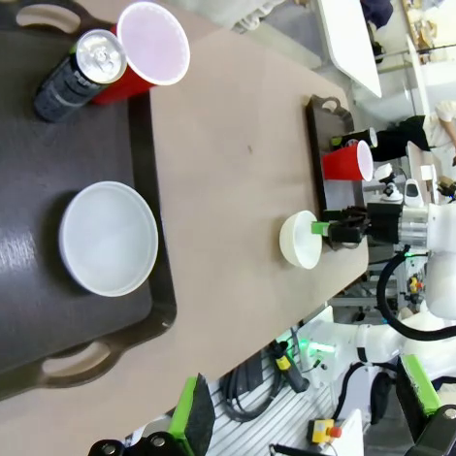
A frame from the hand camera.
Along its longest axis, the red plastic cup @ 347,164 measures 12.8 cm.
A grasp on the red plastic cup @ 347,164 requires a jaw opening of about 7.9 cm.
The direct distance between the black can @ 95,62 and the tray @ 37,315 works out to 24.6 cm.
From the viewpoint of this photo, the white bowl @ 108,228 is 36.1 cm away.
The actual distance between the red plastic cup @ 347,164 and the white bowl @ 108,228 is close to 59.3 cm.
